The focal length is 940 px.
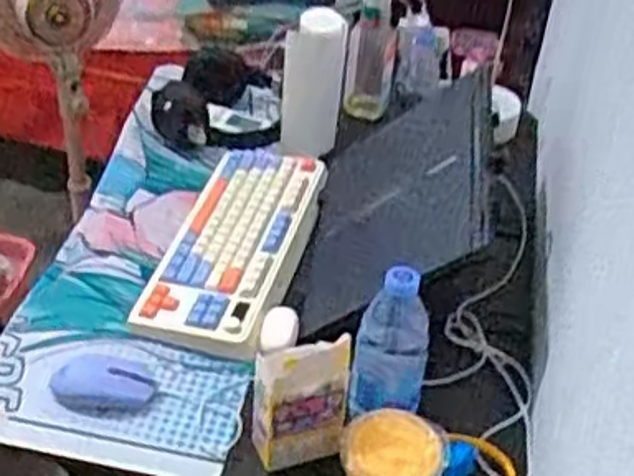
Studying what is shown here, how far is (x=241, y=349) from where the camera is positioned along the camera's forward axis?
103.4 cm

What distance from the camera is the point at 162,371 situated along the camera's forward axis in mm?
1028

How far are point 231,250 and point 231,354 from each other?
175 millimetres

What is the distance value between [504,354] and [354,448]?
26.0 cm

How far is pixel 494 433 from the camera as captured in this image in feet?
3.425

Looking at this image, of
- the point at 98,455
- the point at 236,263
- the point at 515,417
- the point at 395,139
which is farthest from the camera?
the point at 395,139

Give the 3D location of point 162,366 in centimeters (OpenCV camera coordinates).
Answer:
(-17.2, 14.3, 103.1)

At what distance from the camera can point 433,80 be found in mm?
1501

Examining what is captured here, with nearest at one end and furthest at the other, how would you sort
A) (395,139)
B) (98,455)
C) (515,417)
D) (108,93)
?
1. (98,455)
2. (515,417)
3. (395,139)
4. (108,93)

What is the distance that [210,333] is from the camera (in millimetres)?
1054

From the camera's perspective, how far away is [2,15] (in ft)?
4.606

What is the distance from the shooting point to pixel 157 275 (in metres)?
1.129

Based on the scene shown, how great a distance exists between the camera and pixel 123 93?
76.40 inches

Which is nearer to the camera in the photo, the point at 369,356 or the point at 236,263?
the point at 369,356

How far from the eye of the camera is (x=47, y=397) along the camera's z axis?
98.2 cm

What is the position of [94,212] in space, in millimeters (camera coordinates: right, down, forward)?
(-294, -34, 1229)

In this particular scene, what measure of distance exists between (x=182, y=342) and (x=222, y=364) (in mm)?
55

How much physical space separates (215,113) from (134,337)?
423 mm

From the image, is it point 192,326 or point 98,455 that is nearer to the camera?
point 98,455

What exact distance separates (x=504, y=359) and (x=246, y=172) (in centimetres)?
43.8

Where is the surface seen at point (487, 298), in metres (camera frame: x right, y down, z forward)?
(0.202, 0.073, 1.136)

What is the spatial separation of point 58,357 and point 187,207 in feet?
0.930

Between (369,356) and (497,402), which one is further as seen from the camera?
(497,402)
